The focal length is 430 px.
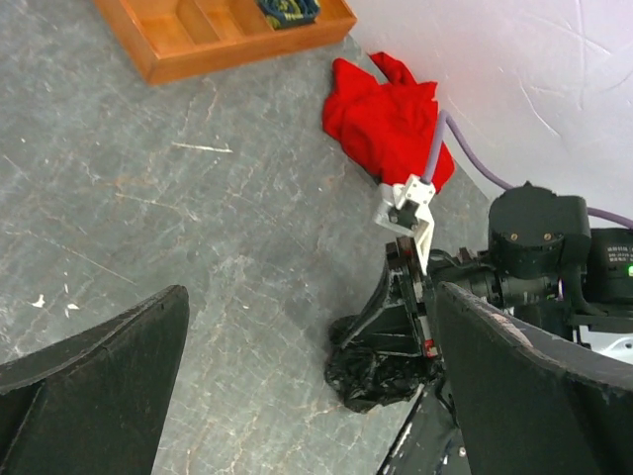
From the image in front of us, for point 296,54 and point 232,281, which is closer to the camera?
point 232,281

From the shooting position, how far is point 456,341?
12.6 centimetres

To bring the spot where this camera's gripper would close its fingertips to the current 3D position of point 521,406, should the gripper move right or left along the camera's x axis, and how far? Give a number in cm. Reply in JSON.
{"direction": "right", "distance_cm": 4.4}

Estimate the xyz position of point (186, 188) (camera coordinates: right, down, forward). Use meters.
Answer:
(-0.139, -0.052, 0.456)

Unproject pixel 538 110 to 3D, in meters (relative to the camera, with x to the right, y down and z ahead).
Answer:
(0.337, -0.193, 0.648)

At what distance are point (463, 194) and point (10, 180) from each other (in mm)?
610

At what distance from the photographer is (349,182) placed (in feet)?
1.909

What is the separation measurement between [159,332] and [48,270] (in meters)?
0.305

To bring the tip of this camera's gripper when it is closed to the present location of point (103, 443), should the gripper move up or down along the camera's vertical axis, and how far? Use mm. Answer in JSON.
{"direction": "down", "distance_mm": 24}

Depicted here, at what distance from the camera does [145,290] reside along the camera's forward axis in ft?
1.307

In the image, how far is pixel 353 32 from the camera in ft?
2.446

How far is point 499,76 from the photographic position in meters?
0.651

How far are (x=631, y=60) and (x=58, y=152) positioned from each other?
2.252 ft

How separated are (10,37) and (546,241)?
0.521 m

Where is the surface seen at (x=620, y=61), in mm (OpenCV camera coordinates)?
(399, -231, 558)

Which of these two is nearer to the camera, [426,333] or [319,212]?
[426,333]

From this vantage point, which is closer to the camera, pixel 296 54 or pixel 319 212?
pixel 319 212

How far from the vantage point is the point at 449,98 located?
0.716 m

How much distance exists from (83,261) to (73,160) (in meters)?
0.102

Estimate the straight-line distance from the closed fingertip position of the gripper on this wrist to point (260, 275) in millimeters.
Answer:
321

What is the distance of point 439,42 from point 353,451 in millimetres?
600

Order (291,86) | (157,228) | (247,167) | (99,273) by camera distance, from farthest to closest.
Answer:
(291,86) > (247,167) > (157,228) > (99,273)

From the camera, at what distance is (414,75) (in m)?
0.726

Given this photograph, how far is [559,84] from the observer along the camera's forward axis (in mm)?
613

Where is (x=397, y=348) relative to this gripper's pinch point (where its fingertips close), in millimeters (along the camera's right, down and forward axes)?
(81, 89, 267)

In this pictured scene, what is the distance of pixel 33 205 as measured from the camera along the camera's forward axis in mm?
375

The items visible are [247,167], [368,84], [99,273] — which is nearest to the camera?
[99,273]
